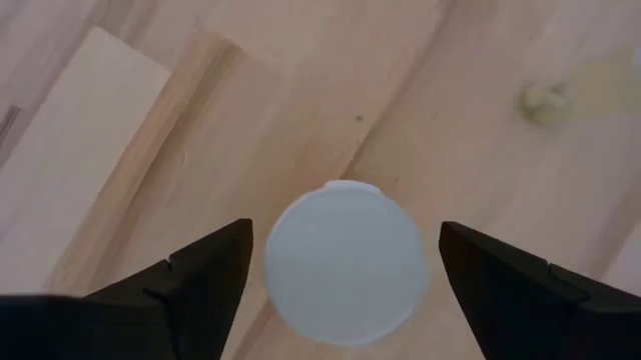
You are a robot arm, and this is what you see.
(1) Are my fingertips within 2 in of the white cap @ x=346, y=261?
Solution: Yes.
